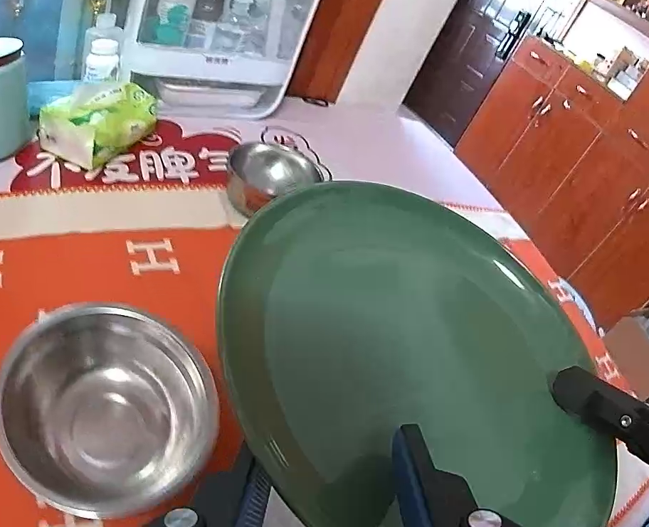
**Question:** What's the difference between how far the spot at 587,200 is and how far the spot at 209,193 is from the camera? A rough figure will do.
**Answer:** 126cm

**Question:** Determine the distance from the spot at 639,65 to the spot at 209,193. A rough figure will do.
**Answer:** 210cm

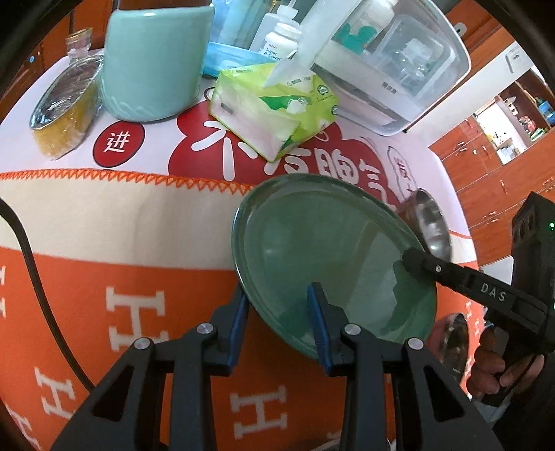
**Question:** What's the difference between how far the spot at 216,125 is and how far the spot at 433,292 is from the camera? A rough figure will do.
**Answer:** 5cm

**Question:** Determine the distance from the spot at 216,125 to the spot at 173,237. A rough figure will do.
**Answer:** 13cm

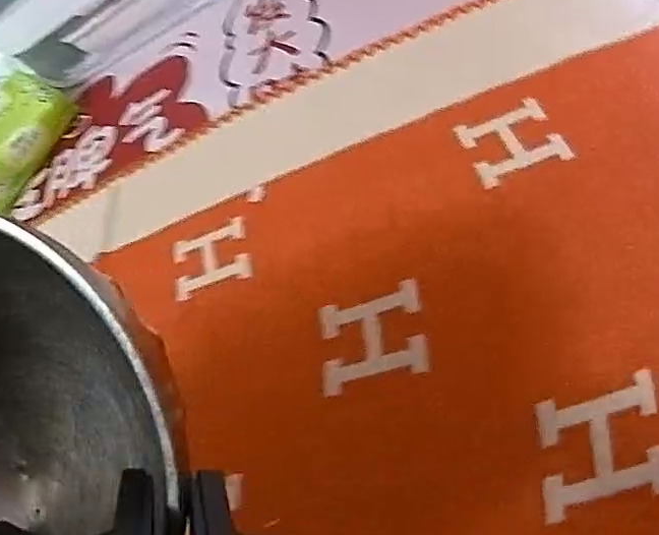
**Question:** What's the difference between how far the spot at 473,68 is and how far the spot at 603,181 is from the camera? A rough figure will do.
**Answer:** 7cm

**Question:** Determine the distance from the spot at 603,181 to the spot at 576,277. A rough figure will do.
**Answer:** 5cm

